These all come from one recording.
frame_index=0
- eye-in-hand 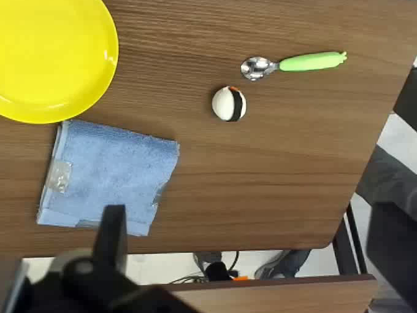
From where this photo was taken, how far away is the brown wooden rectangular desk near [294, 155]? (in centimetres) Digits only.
70.2
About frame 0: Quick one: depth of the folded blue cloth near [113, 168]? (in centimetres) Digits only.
59.2
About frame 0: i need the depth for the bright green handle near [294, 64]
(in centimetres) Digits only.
59.9
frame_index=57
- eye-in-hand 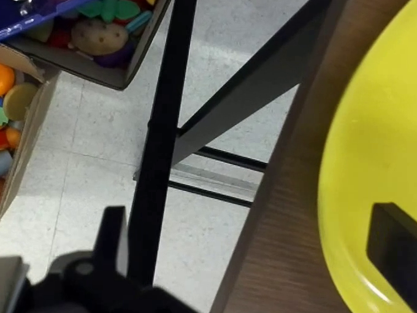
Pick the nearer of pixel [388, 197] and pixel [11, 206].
pixel [388, 197]
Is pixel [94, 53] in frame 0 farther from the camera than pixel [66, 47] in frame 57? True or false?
false
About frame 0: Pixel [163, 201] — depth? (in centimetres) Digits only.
67.8
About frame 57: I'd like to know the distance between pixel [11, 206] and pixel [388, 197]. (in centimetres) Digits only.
84.1
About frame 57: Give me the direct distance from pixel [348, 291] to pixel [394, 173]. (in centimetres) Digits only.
4.9
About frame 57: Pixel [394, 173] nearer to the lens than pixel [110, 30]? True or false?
true
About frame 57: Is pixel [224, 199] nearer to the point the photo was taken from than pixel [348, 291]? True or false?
false
